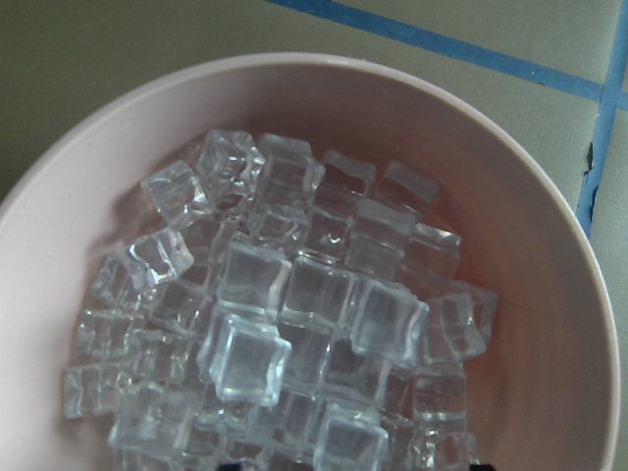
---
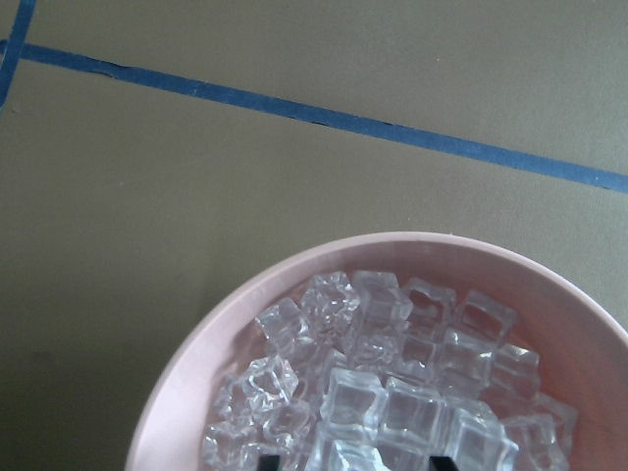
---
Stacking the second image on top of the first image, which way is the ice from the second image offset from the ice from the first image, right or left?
right
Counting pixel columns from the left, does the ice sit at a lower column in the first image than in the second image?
yes
